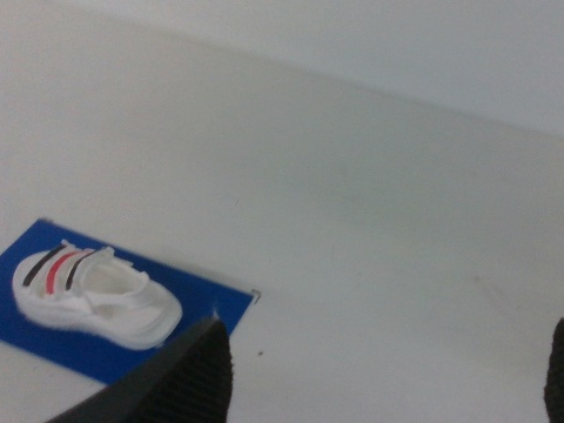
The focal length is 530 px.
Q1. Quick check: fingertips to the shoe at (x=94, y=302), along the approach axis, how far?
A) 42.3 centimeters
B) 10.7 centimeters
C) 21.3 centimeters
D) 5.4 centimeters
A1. C

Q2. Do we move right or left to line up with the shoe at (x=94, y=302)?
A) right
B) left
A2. B

